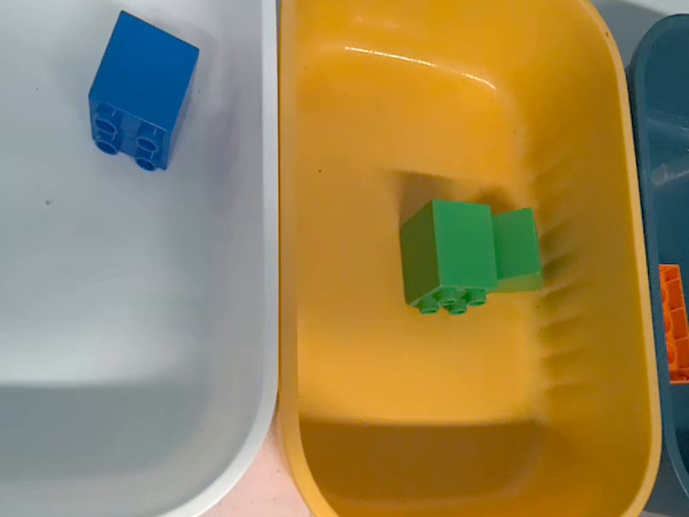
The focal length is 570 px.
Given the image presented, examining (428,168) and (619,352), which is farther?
(428,168)

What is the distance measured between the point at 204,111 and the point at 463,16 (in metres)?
0.133

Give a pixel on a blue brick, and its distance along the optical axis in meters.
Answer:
[142,89], 0.233 meters

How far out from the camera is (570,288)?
0.924ft

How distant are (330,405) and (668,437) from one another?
0.143 metres

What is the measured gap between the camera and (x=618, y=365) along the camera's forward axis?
0.247 meters

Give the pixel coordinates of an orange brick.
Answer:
[674,324]

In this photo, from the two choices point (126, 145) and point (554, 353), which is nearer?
point (126, 145)

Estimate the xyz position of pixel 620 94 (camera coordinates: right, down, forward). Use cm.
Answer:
(12.4, -6.6, 26.7)

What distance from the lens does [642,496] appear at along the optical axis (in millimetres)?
217

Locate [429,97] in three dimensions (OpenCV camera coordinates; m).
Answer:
(0.045, -0.075, 0.314)

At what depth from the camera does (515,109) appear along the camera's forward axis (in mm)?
326

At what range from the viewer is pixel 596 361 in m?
0.259

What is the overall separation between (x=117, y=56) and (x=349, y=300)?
0.429 ft

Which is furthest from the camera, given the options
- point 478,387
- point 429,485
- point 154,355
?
point 478,387

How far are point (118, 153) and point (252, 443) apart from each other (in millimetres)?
139

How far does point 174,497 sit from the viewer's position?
0.583 feet

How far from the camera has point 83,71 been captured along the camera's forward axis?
0.260 m

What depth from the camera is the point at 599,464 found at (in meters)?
0.243
